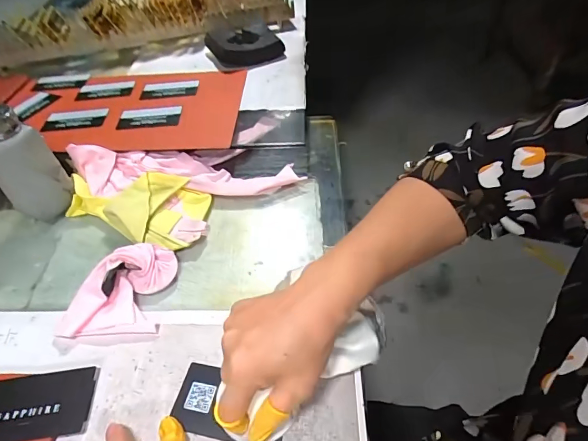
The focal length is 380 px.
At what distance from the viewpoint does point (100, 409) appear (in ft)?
0.97

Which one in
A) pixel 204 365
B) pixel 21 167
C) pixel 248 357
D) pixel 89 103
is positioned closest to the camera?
pixel 248 357

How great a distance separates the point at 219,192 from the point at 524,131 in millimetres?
319

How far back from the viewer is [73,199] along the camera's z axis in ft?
1.50

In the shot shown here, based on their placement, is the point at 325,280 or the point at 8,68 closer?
the point at 325,280

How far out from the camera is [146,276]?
1.230 ft

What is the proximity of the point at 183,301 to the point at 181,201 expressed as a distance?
139mm

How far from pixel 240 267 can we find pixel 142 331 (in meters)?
0.11

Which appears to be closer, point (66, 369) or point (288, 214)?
point (66, 369)

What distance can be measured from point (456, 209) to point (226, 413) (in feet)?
0.74

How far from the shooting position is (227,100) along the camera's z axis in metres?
0.57

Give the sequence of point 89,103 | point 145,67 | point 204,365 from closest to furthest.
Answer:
point 204,365, point 89,103, point 145,67

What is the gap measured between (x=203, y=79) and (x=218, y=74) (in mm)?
26

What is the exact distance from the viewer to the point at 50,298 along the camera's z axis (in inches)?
14.89

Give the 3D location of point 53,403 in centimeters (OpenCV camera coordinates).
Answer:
(-18.4, 14.1, 29.4)

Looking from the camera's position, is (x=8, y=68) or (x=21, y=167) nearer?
(x=21, y=167)

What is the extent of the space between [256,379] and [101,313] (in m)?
0.19

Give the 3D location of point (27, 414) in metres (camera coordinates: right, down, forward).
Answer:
(-0.201, 0.146, 0.289)

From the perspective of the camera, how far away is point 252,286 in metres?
0.38

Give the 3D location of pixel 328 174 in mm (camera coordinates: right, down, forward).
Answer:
(44, -58, 489)

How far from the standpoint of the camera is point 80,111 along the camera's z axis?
0.58 meters

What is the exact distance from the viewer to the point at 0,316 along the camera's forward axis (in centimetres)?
36.4

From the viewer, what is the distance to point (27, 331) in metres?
0.35
